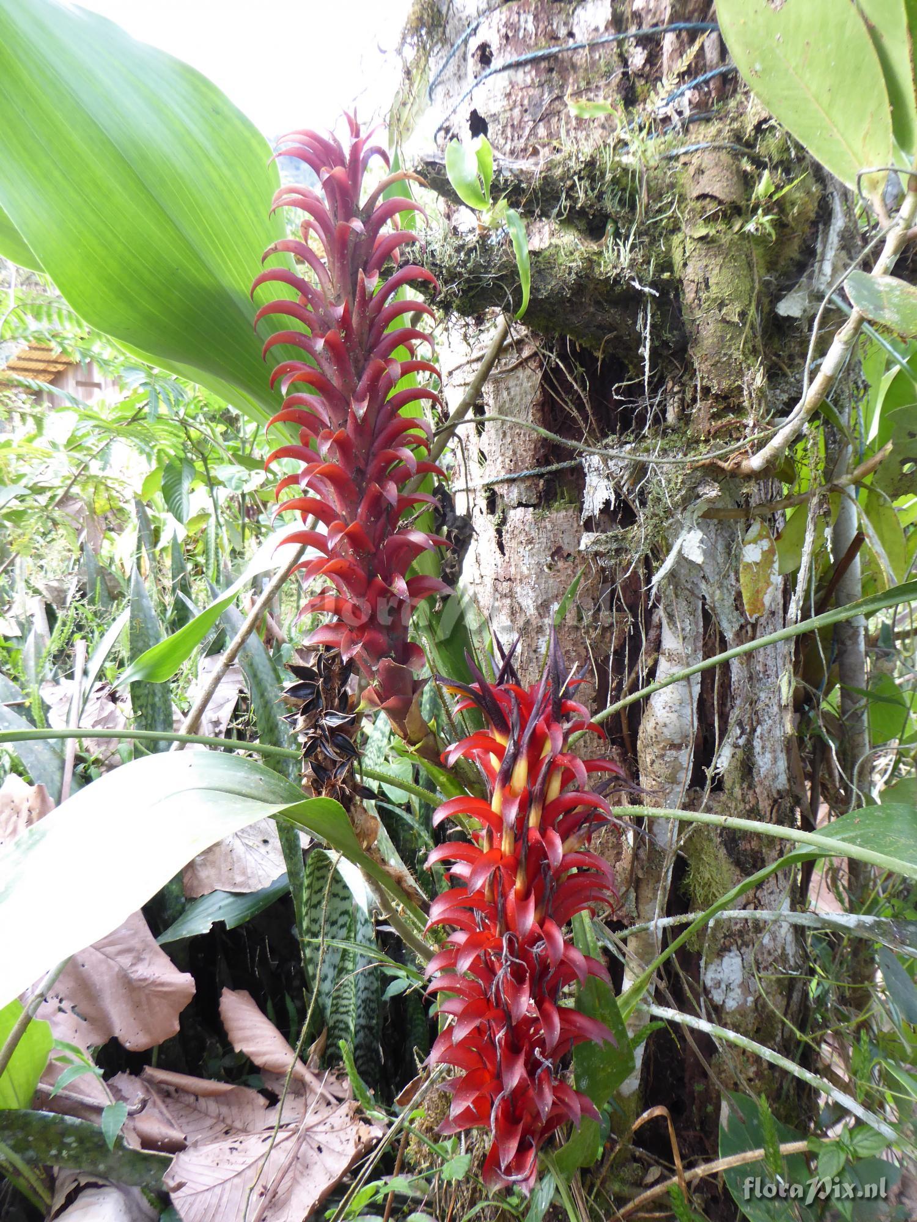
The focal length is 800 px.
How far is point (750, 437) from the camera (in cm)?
52.1
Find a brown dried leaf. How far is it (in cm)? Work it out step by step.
Position in the image: (118, 991)
Opposite edges: (38, 1017), (186, 973)
Size in pixels = sqrt((186 - 38)^2 + (1017 - 973)^2) = 154 px
Actual size: about 11.0 cm
Depth = focal length * actual size / size in pixels = 800 * 11.0 / 154 = 57.1 cm
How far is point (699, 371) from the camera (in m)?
0.554
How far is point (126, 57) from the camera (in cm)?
45.9
